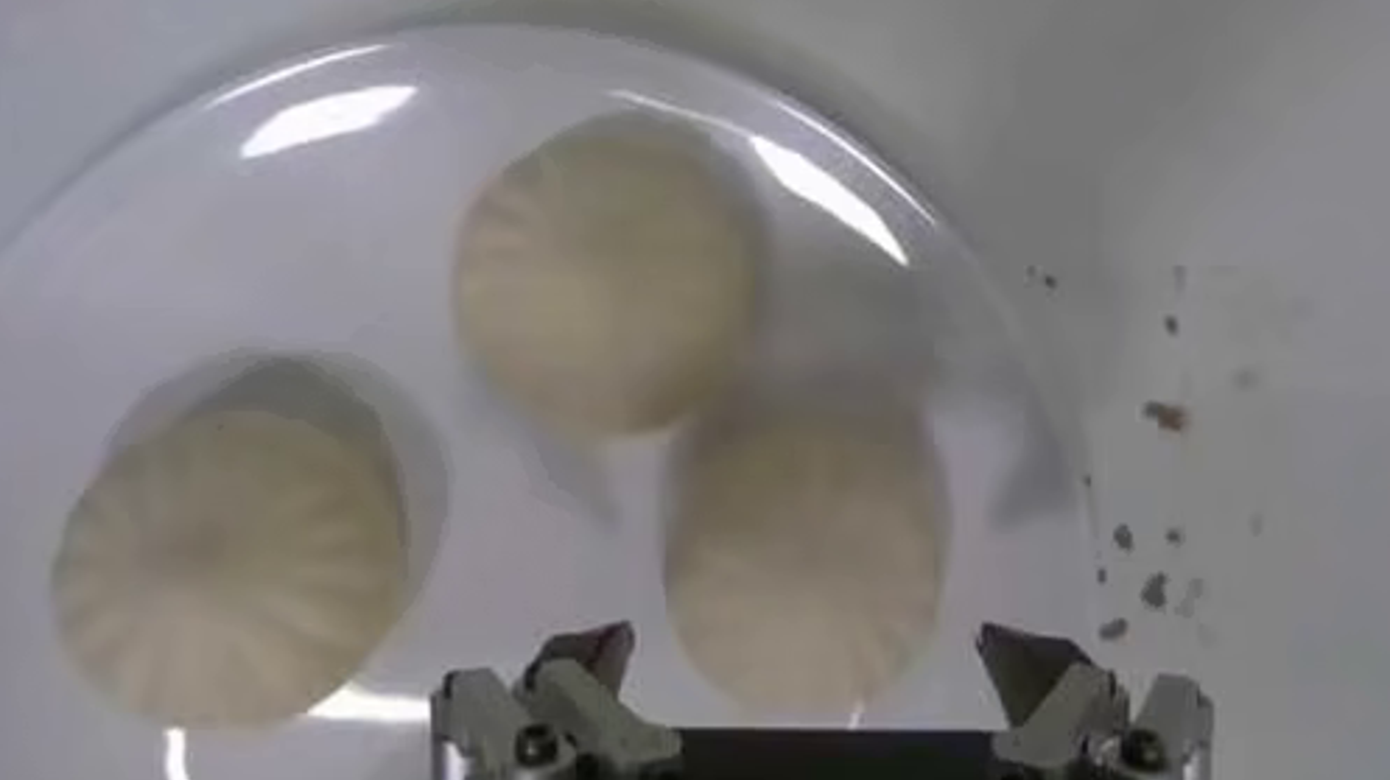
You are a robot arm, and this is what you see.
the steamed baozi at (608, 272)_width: 8.6 centimetres
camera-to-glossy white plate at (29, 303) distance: 23.2 centimetres
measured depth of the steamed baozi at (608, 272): 23.2 centimetres
